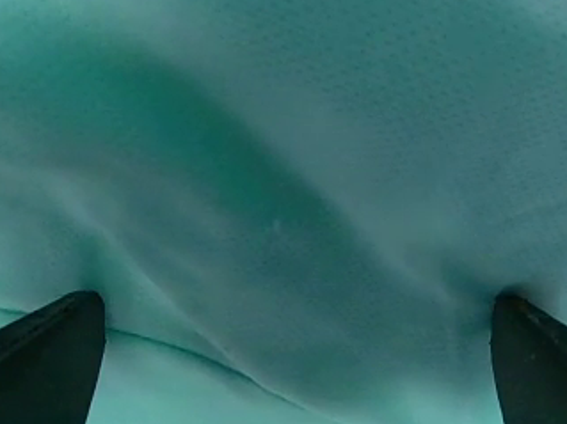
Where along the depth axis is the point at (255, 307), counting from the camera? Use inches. It's roughly 5.8 inches from the lens.
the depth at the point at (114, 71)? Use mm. It's roughly 117 millimeters from the lens.
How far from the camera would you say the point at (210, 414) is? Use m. Roughly 0.177 meters from the viewpoint.
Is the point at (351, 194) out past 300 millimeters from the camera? no
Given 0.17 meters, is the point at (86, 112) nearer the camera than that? yes
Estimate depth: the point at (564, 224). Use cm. About 12.6 centimeters from the camera.
